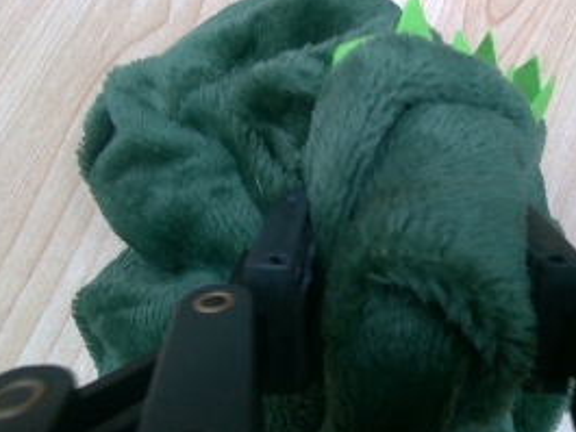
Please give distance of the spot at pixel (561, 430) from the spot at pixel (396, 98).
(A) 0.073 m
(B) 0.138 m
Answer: (B)
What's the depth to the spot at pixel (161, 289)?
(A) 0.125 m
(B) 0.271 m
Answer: (A)
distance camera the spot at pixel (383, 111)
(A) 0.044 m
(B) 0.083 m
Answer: (B)
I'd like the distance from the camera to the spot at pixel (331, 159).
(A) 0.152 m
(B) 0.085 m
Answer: (B)
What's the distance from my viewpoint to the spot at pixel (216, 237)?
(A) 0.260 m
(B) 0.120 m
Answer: (B)
